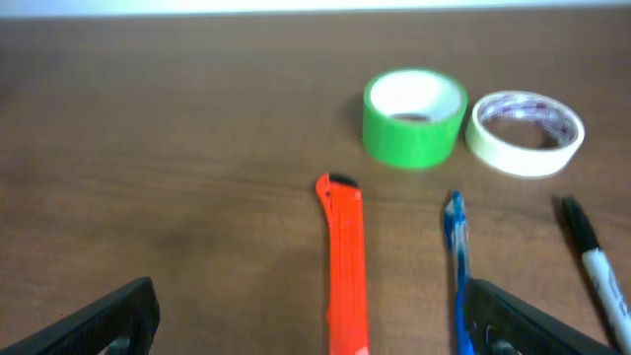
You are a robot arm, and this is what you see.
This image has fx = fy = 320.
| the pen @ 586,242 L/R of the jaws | Right. |
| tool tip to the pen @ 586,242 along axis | 112 mm. |
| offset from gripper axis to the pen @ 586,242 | 191 mm to the right, 63 mm down. |
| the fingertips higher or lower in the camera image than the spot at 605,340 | Higher. |
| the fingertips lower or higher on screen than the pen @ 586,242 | Lower. |
